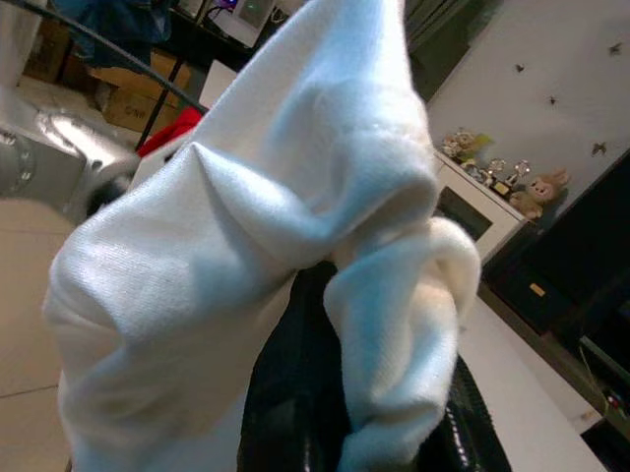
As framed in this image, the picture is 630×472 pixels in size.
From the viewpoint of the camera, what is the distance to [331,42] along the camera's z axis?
70 mm

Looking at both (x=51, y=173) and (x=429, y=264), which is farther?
(x=51, y=173)

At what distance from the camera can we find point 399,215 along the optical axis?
0.195 ft

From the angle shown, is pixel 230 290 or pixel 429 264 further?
pixel 230 290

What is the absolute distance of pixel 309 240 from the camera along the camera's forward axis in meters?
0.064

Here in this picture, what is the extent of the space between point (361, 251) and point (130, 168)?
0.240 m

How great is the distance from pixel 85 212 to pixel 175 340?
0.201 metres

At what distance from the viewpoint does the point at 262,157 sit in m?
0.084

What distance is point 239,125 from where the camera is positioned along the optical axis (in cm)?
8.6

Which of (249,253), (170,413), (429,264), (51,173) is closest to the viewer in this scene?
(429,264)

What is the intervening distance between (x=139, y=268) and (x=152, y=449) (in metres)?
0.060

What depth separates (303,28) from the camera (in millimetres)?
72

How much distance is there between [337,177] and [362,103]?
1.2 centimetres

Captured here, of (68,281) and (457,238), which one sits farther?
(68,281)

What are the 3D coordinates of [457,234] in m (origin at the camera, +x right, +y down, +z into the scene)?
(0.023, 0.000, 0.064)

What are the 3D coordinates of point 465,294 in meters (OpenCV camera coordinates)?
(0.025, 0.010, 0.065)

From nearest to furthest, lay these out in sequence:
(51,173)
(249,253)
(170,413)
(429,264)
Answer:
(429,264)
(249,253)
(170,413)
(51,173)

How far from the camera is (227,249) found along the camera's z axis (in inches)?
3.18

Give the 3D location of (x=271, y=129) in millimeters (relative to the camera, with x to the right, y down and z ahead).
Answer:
(-8, -21, 79)

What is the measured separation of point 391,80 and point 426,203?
0.020 meters

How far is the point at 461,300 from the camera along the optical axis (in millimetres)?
65

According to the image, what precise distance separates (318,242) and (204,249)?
0.098 ft

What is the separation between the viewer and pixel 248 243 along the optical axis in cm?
8.1
